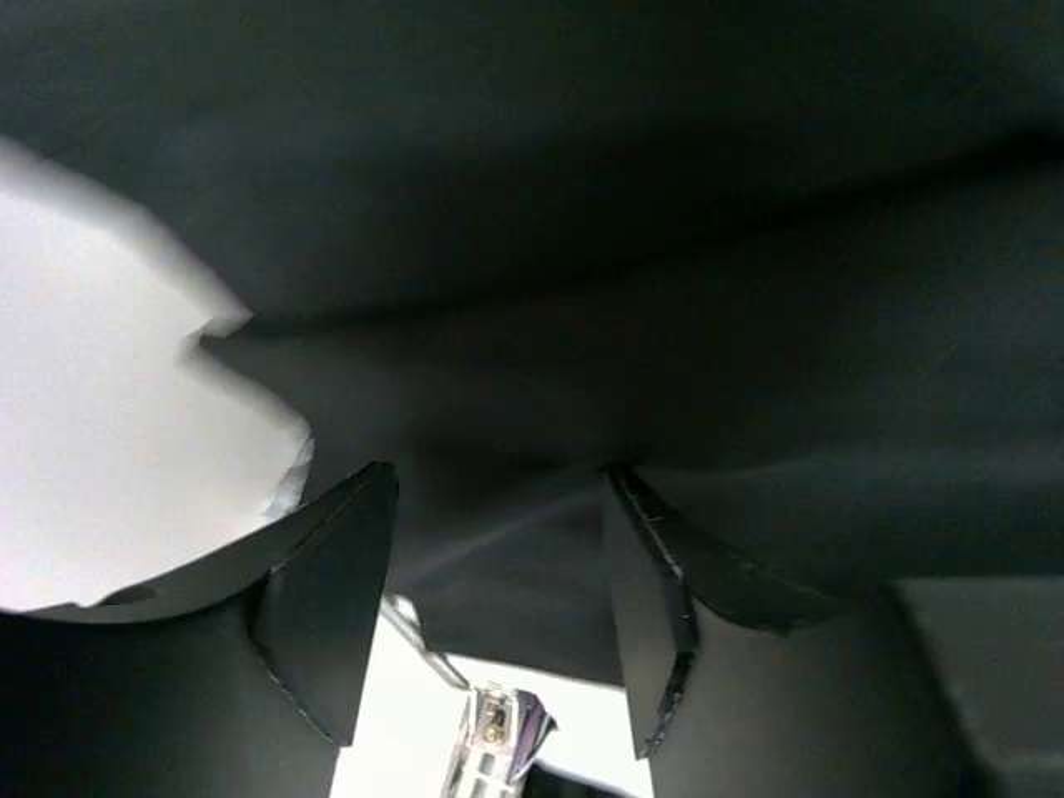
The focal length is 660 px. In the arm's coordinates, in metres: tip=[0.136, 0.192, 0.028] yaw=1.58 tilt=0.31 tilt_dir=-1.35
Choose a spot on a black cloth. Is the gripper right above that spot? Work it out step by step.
Black cloth: at (733, 248)
Going straight down, the gripper lands at: (515, 427)
Gap right in the picture: about 0.037 m
Gap up in the picture: about 0.062 m
Picture right, in the arm's axes = (cos(yaw), sin(yaw)) = (cos(1.58), sin(1.58)) = (-0.009, 1.000)
Picture up, in the arm's axes = (-sin(yaw), cos(yaw)) = (-1.000, -0.009)
Move = gap right * picture right + gap up * picture up = 0.037 * (-0.009, 1.000) + 0.062 * (-1.000, -0.009) = (-0.062, 0.036) m
Goal = tip + move = (0.136, 0.192) + (-0.062, 0.036) = (0.074, 0.228) m
Distance to move = sqrt((-0.062)^2 + 0.036^2) = 0.072 m
Lined up (within 0.02 m)? 0.072 >= 0.02, so no
